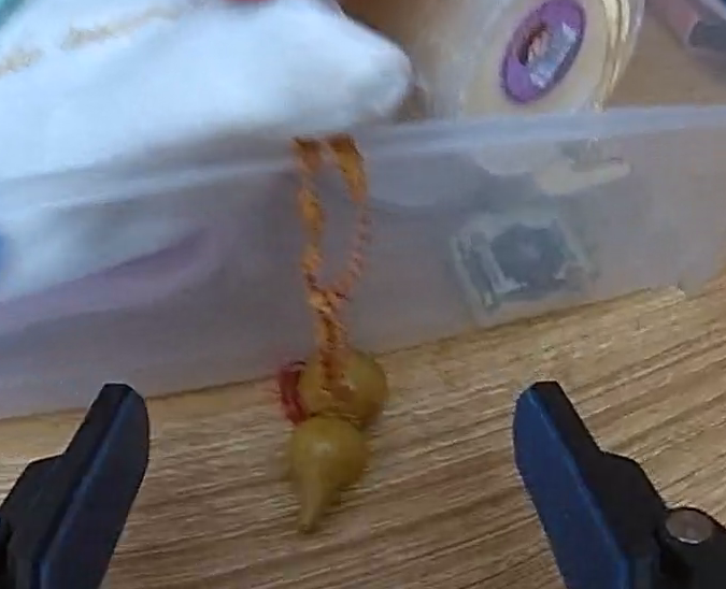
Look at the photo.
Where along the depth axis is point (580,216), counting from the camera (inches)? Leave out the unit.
5.5
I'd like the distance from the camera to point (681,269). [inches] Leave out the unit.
7.4
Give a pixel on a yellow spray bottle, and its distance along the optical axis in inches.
no yellow spray bottle in view
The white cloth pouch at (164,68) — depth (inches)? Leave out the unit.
3.5
